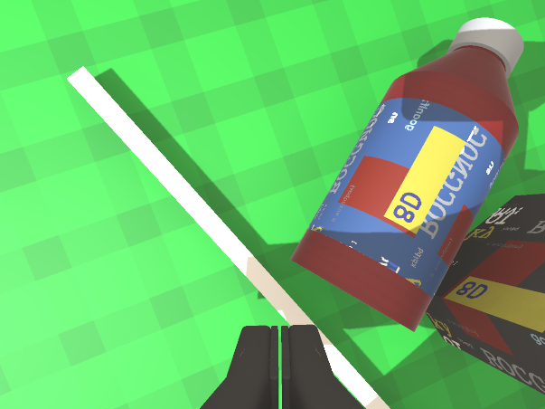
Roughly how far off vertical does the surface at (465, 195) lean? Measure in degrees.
Approx. 70°.
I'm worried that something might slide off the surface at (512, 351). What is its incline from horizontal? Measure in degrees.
Approx. 90°.
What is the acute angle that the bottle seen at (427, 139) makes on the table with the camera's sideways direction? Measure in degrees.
Approx. 59°.
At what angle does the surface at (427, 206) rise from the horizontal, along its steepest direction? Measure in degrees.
Approx. 6°.
